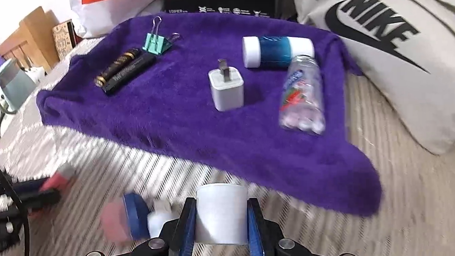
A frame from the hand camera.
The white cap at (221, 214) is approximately 2.6 centimeters in width.
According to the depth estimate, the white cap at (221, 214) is 10.0 centimeters from the camera.
